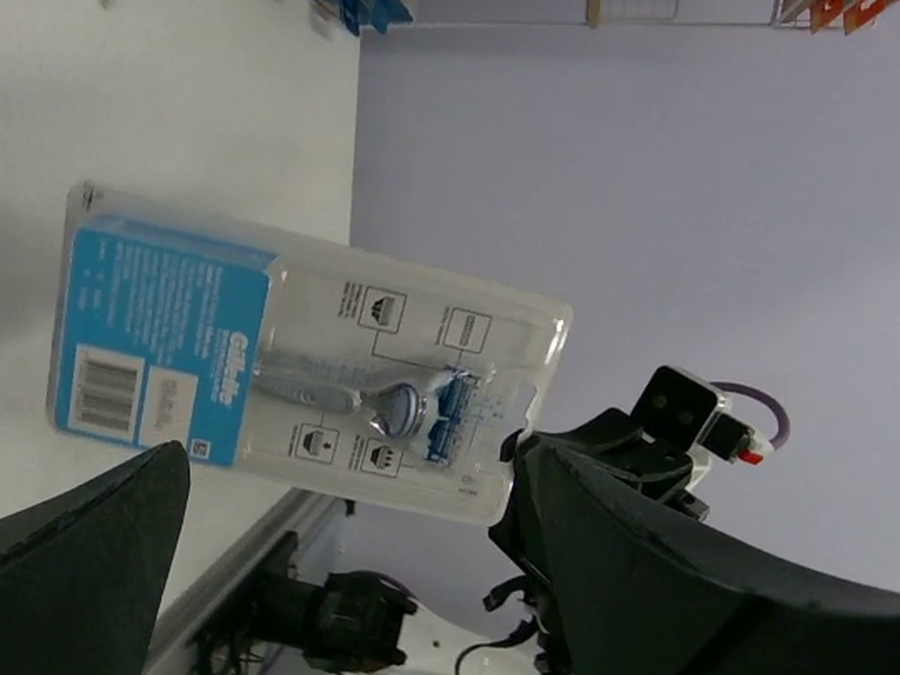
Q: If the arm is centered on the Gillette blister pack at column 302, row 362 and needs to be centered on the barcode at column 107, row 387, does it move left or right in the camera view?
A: left
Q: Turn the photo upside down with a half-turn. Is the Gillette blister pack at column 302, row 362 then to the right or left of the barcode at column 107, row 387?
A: left
